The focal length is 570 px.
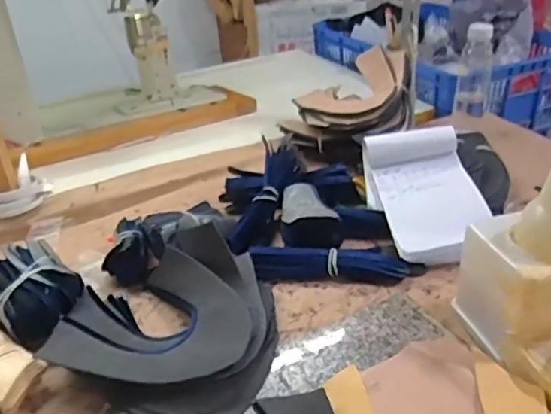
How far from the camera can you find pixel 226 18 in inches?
94.01

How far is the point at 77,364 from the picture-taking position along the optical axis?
1.807ft

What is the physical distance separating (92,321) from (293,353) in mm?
226

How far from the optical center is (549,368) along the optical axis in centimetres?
52.0

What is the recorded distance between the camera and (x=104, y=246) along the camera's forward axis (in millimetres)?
809

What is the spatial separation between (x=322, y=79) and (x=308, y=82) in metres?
0.049

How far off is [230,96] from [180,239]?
1.784 ft

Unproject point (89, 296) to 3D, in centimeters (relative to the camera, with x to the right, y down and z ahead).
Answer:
(-21.5, 10.4, 66.7)

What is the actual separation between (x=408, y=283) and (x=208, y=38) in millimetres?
2109

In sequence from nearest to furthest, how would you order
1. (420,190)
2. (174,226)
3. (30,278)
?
(30,278) < (174,226) < (420,190)

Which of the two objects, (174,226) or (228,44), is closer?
(174,226)

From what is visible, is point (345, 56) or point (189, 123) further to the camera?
point (345, 56)

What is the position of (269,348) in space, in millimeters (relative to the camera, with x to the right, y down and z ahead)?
(-6, 146, 589)

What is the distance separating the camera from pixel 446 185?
2.585 feet

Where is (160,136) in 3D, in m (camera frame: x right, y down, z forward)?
(-0.220, -0.135, 1.100)

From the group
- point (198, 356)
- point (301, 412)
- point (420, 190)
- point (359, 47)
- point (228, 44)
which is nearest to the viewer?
point (301, 412)

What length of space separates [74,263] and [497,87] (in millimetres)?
898

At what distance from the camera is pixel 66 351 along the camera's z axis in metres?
0.569

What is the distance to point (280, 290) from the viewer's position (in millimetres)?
701

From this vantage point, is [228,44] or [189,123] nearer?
[189,123]

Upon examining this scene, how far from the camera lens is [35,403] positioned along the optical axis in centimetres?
57.9

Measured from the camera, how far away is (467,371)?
1.777 ft

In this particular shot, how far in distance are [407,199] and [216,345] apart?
0.356m
